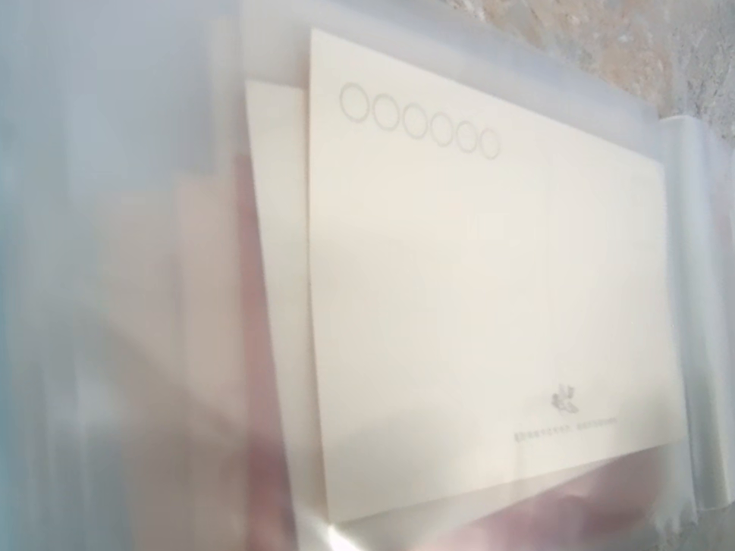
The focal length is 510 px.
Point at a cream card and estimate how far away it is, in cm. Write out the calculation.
Location: (496, 332)
Opposite edges: (475, 91), (507, 482)
Apparent size = √((507 − 475)² + (482 − 91)²) = 392 px
True size ≈ 9.3 cm
Distance = focal length × true size ÷ apparent size = 510 × 9.3 ÷ 392 = 12.1 cm
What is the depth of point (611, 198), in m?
0.163
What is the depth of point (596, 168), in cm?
16.0
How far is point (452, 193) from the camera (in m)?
0.121
